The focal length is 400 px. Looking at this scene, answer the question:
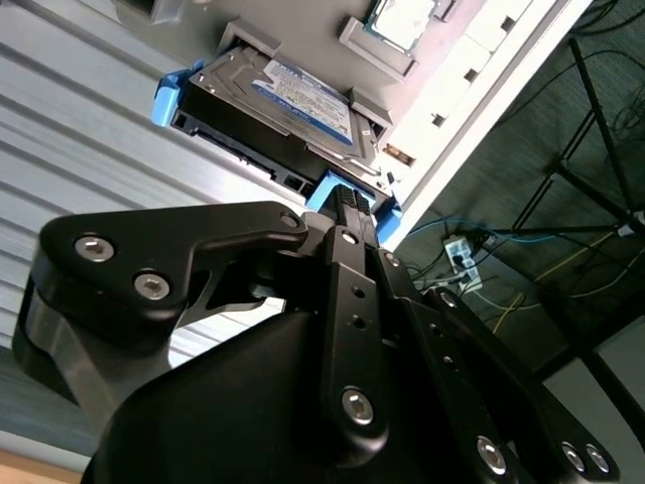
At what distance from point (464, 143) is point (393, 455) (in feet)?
0.994

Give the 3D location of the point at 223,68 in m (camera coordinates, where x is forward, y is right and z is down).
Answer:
(0.188, -0.046, -0.081)

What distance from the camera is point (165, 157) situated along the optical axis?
1.112 feet

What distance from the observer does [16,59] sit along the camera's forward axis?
11.79 inches

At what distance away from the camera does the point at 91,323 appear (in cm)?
6.9

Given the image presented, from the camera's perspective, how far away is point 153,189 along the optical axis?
0.354 meters

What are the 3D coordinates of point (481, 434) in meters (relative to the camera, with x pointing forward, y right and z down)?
(0.070, 0.028, 0.035)

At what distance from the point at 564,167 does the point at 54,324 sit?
1.365m

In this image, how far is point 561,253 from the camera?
4.320 ft

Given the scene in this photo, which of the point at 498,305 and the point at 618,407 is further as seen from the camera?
the point at 498,305

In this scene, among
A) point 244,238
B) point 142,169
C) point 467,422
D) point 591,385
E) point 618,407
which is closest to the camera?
point 467,422

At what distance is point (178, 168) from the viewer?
0.344 m

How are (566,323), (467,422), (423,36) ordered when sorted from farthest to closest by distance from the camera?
1. (566,323)
2. (423,36)
3. (467,422)

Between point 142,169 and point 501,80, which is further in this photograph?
point 142,169

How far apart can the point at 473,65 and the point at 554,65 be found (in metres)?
0.975

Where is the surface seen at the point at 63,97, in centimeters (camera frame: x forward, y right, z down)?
(31.3, -20.4, -11.3)

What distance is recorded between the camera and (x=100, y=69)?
0.990 feet

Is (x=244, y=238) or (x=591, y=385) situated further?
(x=591, y=385)

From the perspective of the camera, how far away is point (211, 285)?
98 mm

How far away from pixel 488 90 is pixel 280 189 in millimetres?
186

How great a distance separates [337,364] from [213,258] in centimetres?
4.0

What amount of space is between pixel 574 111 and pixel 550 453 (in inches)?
51.40

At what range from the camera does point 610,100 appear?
1104 millimetres
